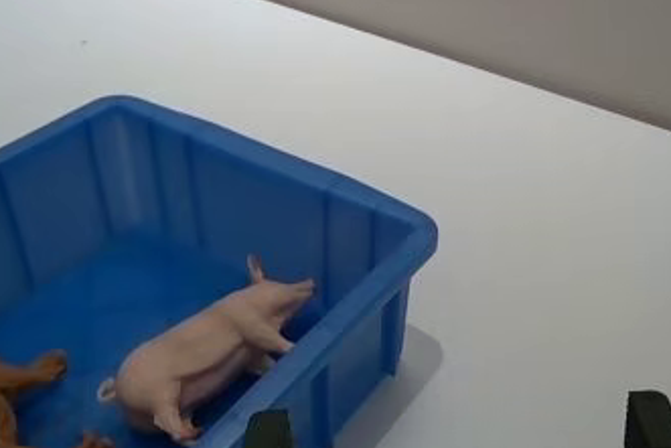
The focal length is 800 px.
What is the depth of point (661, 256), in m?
0.427
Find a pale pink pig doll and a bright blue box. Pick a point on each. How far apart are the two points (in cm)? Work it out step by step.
Pale pink pig doll: pixel (185, 365), depth ≈ 30.0 cm
Bright blue box: pixel (112, 219), depth ≈ 38.6 cm
Gap across the image ≈ 8.3 cm
Depth gap = 38.6 − 30.0 = 8.6 cm
Distance = √(gap across the image² + depth gap²) = √(8.3² + 8.6²) = 12.0 cm
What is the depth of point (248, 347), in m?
0.319
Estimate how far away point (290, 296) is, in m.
0.339
